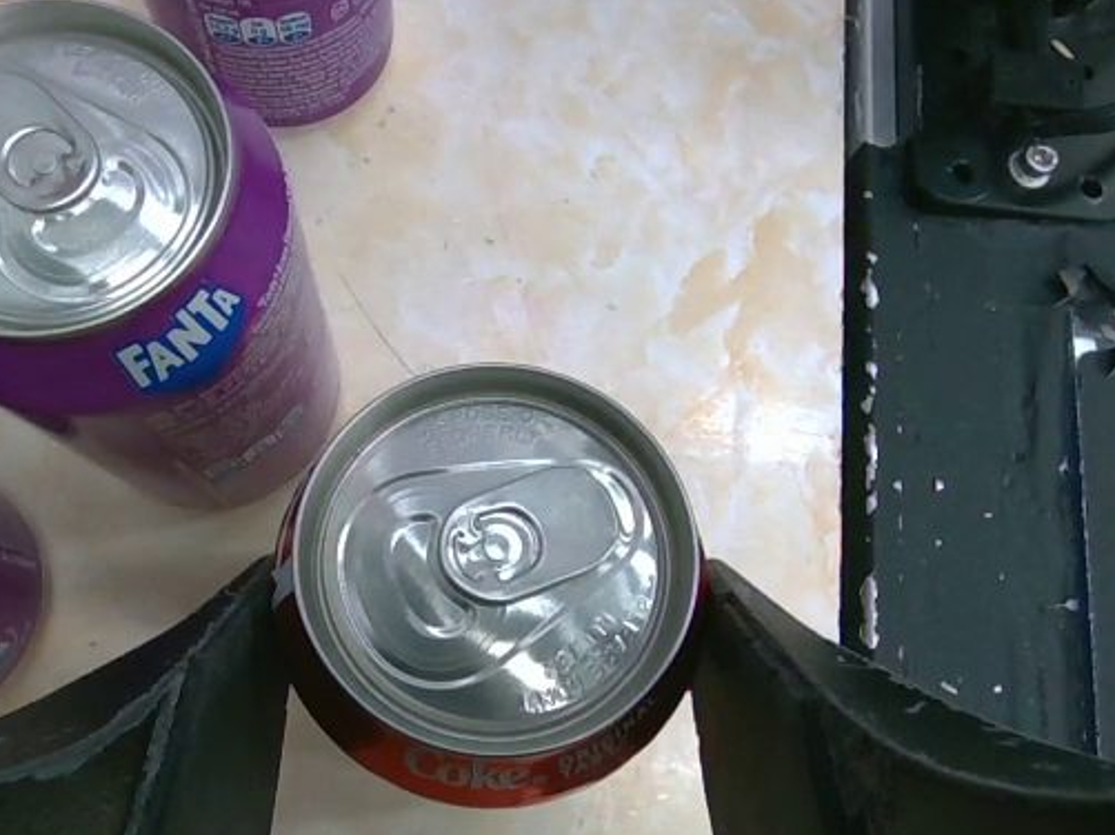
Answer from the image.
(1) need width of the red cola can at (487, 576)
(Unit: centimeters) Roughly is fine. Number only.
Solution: 5
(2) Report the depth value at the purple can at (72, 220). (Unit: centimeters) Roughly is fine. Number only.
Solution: 12
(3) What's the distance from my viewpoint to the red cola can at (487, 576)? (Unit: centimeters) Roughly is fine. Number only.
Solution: 11
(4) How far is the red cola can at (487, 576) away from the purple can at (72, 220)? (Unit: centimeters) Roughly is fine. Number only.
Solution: 8
